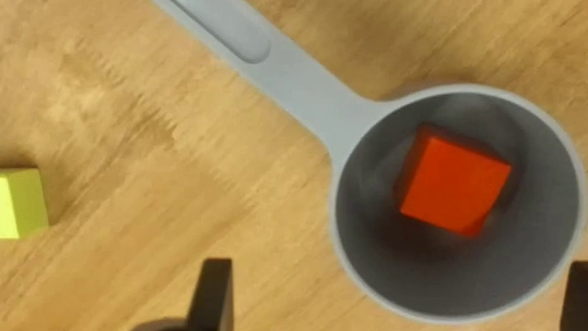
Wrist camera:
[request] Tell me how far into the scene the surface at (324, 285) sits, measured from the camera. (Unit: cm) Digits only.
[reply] 28.7
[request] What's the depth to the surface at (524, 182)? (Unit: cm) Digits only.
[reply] 25.3
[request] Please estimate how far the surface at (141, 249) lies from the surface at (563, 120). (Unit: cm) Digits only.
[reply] 19.3
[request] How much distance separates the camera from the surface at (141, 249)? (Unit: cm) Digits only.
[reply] 28.7
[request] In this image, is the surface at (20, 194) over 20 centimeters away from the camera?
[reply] yes
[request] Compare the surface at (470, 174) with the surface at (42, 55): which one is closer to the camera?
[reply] surface at (470, 174)
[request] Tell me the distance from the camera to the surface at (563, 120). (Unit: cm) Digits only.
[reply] 26.1
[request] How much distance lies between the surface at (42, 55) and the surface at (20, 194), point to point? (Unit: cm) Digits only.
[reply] 5.9
